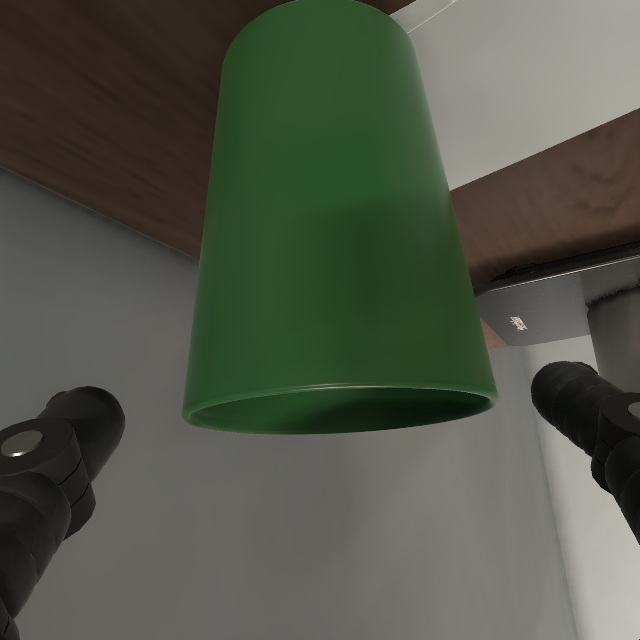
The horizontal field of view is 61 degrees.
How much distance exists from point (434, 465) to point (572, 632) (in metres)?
0.955

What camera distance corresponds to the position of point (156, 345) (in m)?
0.248

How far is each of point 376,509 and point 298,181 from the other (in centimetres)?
36.1

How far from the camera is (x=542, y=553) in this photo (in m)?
1.080

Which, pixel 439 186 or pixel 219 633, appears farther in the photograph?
pixel 219 633

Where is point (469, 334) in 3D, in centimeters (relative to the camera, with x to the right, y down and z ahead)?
(3.1, 0.3, 11.2)

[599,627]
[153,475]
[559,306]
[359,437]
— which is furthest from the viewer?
[599,627]

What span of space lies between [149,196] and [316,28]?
4.49 inches

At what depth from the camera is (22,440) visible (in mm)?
111

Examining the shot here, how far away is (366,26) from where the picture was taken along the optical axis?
133mm

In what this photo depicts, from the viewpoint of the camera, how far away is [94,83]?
15.8cm

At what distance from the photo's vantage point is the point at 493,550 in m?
0.730

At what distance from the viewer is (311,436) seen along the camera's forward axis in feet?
1.173

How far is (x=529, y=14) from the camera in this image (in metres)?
0.145

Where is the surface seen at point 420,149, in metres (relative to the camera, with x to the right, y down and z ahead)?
(0.023, -0.039, 0.125)

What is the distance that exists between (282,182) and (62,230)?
0.138m

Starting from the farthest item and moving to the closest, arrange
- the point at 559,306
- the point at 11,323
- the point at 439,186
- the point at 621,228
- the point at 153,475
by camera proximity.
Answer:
the point at 559,306 → the point at 621,228 → the point at 153,475 → the point at 11,323 → the point at 439,186

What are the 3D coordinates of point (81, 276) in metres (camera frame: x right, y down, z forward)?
(-0.096, -0.018, 0.219)

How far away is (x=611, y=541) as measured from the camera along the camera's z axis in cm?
129.5

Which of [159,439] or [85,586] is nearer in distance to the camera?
[85,586]

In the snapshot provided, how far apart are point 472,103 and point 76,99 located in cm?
12.4

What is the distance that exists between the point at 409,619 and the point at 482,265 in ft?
0.979

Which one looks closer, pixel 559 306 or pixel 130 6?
pixel 130 6
